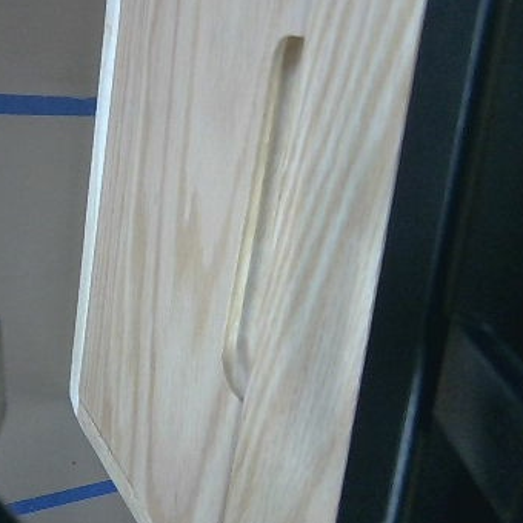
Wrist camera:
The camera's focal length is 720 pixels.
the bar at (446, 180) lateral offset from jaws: Right: 38 millimeters.
